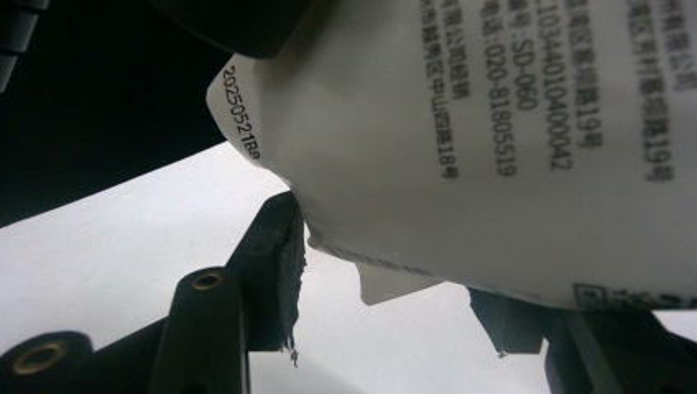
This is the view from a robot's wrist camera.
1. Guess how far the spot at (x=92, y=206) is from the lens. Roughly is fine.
13 in.
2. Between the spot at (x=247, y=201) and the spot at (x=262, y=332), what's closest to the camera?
The spot at (x=262, y=332).
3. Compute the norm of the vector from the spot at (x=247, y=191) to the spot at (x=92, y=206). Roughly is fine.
6 in.
